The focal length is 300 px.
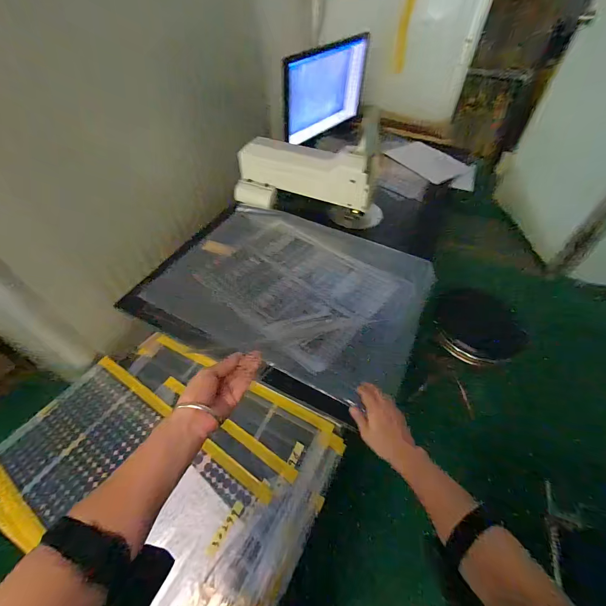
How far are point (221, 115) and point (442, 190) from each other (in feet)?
3.435

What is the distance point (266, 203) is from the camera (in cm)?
108.9

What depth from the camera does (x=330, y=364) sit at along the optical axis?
68.2 centimetres

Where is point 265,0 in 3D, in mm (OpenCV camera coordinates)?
(-156, -1244, 1234)

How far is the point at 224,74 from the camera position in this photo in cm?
131.8

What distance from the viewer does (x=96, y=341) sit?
965 mm

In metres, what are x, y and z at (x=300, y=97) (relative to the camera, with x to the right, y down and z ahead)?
(-0.010, -0.719, 1.049)

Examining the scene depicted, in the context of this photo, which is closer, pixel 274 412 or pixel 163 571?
pixel 163 571

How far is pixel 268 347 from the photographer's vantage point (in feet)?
2.300

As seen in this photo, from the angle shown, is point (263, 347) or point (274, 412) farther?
point (274, 412)

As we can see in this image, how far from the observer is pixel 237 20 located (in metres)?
1.248

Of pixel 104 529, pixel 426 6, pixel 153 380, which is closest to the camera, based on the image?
pixel 104 529

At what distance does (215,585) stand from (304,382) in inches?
17.31

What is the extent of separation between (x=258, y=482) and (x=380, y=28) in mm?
1915

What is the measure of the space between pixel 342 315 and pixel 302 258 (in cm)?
24.0

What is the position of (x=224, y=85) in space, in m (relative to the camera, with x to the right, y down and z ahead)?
(-0.351, -0.972, 1.342)

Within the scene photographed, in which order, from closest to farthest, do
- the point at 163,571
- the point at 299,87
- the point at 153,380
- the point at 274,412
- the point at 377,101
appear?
the point at 163,571
the point at 274,412
the point at 153,380
the point at 299,87
the point at 377,101

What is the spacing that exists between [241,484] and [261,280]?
50.7 centimetres

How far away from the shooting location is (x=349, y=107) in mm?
1294

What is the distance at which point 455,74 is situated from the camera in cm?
143.6

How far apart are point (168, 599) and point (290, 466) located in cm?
33.0

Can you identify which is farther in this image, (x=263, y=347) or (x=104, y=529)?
(x=263, y=347)

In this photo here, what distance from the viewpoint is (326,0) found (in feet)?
4.504
